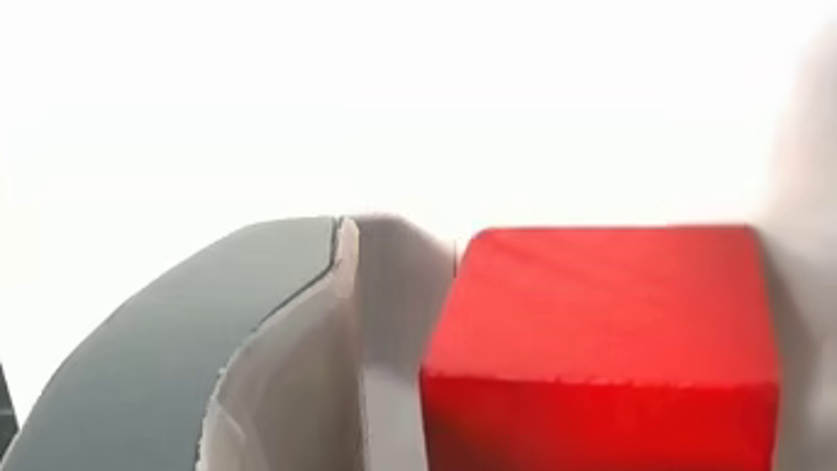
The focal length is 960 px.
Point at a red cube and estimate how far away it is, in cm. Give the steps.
Position in the image: (601, 359)
Edge pixels: (425, 433), (774, 433)
Size in the image = 774 − 425 = 349 px
Actual size ≈ 3.9 cm
Distance = focal length × actual size / size in the image = 960 × 3.9 / 349 = 10.7 cm
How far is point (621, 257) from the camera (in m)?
0.131
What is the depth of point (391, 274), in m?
0.156
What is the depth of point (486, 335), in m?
0.118
